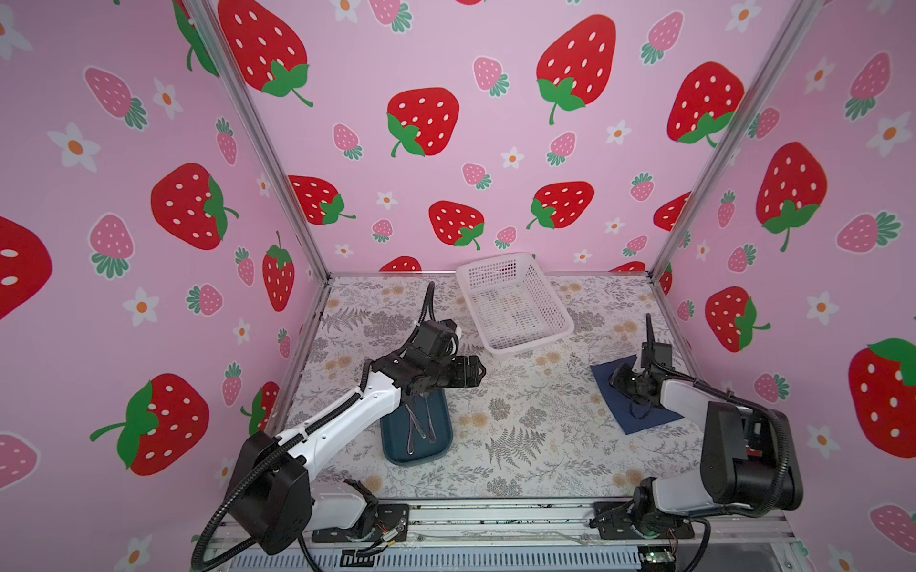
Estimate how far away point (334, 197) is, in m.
1.056
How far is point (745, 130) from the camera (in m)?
0.871
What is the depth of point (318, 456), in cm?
44.5
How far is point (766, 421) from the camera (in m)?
0.471
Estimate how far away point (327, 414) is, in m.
0.482
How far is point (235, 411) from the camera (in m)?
0.822
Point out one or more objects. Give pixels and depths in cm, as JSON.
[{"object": "silver metal fork", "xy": [413, 424], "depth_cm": 89.1}, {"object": "white perforated plastic basket", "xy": [514, 308], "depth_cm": 113.8}]
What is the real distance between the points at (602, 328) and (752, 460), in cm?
65.7
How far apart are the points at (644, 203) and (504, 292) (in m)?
0.513
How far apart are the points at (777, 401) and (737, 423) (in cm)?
44.4
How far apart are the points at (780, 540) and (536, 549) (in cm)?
51.4
